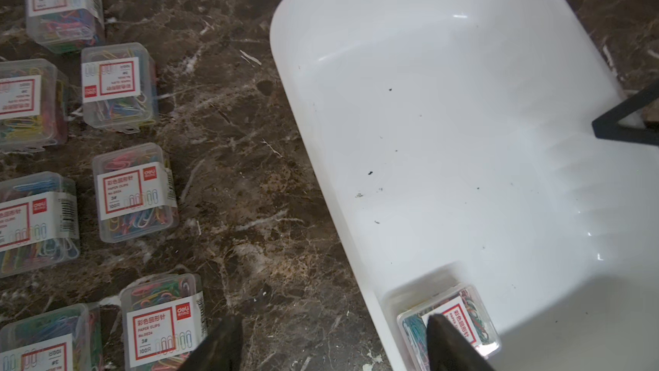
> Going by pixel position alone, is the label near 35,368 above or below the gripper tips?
below
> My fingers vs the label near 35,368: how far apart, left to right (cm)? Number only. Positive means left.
+21
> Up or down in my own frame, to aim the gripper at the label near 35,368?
down
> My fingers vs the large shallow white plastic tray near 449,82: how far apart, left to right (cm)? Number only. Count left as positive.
-12
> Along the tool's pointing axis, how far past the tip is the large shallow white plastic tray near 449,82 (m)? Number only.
0.22
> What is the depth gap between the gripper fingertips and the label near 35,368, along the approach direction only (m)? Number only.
0.04
